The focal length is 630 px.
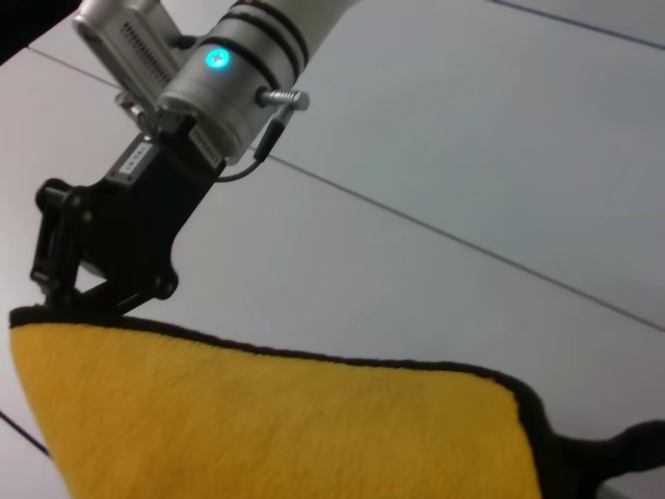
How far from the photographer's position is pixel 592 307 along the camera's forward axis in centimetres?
55.1

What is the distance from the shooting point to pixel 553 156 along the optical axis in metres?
0.643

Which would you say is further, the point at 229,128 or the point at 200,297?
the point at 200,297

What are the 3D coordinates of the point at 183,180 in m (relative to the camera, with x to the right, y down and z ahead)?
(-0.083, -0.042, 0.372)

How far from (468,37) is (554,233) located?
0.285 metres

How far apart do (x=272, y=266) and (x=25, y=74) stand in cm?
43.3

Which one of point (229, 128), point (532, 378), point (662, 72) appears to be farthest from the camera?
point (662, 72)

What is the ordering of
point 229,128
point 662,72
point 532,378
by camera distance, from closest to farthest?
point 229,128
point 532,378
point 662,72

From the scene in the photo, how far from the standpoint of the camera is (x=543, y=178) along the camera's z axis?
62.9 cm

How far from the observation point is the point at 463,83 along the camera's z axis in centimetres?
71.1

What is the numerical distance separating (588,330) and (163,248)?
364 mm

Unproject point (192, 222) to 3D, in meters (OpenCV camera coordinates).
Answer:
(-0.135, -0.030, 0.643)

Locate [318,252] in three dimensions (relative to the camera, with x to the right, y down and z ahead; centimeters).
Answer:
(-0.7, 0.0, 60.9)

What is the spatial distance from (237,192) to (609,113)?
0.396 meters

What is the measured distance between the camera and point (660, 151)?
24.93 inches

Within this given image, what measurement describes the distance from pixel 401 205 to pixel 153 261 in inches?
12.46

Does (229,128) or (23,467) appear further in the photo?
(23,467)

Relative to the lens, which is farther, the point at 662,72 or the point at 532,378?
the point at 662,72

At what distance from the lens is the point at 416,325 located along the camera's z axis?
557 mm

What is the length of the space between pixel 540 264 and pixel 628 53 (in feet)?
0.989

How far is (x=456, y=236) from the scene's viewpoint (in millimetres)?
604

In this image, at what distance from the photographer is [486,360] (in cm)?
53.4

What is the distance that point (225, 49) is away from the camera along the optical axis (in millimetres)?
376
